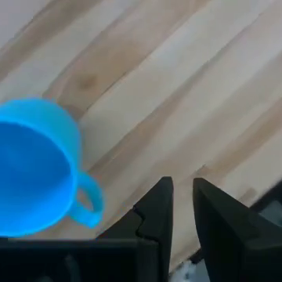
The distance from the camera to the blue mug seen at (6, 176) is 23.3 centimetres.
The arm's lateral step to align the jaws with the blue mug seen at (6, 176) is 15.3 centimetres to the left.
